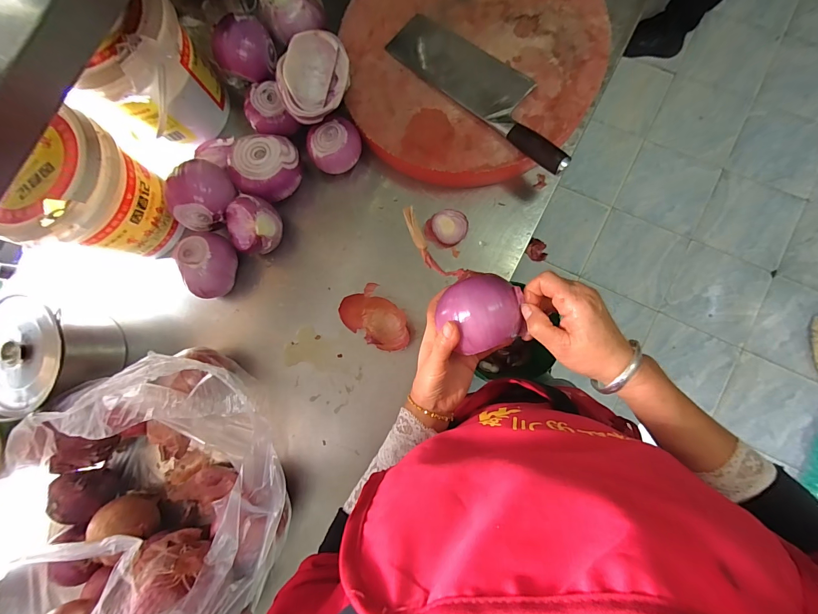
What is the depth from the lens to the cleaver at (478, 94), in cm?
51.4
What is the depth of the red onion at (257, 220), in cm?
55.7
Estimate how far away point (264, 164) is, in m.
0.532
